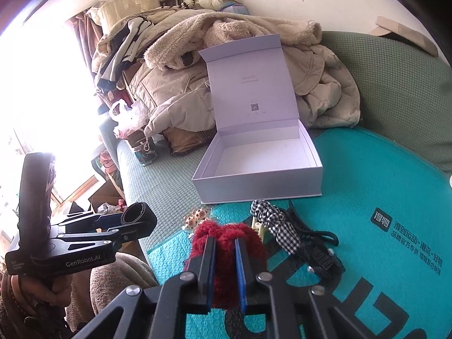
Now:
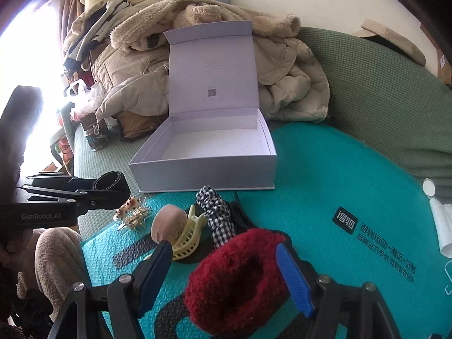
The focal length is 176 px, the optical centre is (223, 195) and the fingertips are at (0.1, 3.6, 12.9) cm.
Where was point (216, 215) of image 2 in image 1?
[273, 224]
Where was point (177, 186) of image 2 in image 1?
[237, 197]
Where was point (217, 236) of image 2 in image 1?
[279, 239]
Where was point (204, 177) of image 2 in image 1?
[260, 188]
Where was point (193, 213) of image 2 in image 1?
[255, 221]
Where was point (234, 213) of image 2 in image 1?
[290, 218]
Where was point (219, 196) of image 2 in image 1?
[274, 206]
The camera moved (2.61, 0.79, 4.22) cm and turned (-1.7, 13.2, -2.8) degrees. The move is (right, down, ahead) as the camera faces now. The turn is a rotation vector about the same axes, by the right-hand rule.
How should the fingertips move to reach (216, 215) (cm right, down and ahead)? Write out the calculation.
Match in image 1: (273, 224)
Lens distortion: too large to triangulate
Depth: about 19.8 cm
Right of the camera = (x - centre x) * depth / focal length = (216 - 223) * 19.8 / 176 = -0.8 cm
Down from the camera = (y - centre y) * depth / focal length = (215 - 195) * 19.8 / 176 = 2.2 cm
From the fingertips = (right, down, depth) - fingertips = (-0.8, 2.2, 19.8) - (0.1, 3.6, 12.9) = (-0.9, -1.4, 6.9) cm
Between the fingers? no
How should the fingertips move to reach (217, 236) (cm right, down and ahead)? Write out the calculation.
Match in image 1: (279, 239)
Lens distortion: too large to triangulate
Depth: about 19.1 cm
Right of the camera = (x - centre x) * depth / focal length = (217 - 223) * 19.1 / 176 = -0.7 cm
Down from the camera = (y - centre y) * depth / focal length = (236 - 195) * 19.1 / 176 = 4.4 cm
From the fingertips = (right, down, depth) - fingertips = (-0.7, 4.4, 19.1) - (0.1, 3.6, 12.9) = (-0.8, 0.8, 6.2) cm
Between the fingers? no
